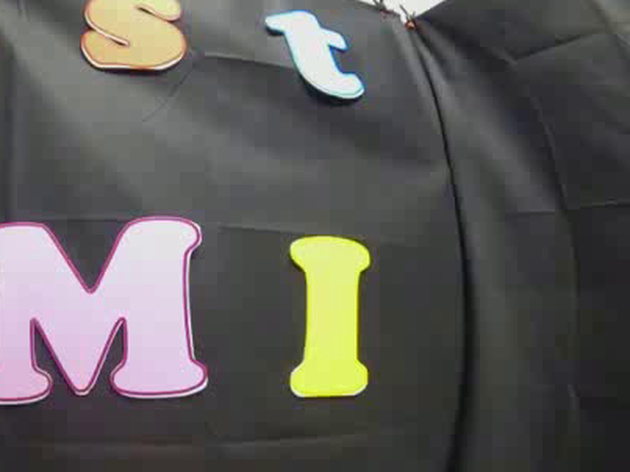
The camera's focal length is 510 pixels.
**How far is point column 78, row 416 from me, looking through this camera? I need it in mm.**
629 mm.

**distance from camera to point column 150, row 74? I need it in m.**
0.866 m.

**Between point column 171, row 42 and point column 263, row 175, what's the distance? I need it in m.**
0.343 m.

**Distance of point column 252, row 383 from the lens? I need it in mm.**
778 mm.

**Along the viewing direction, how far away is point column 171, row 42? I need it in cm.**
90.9 cm.

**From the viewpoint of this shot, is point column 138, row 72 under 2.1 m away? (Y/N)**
Y.

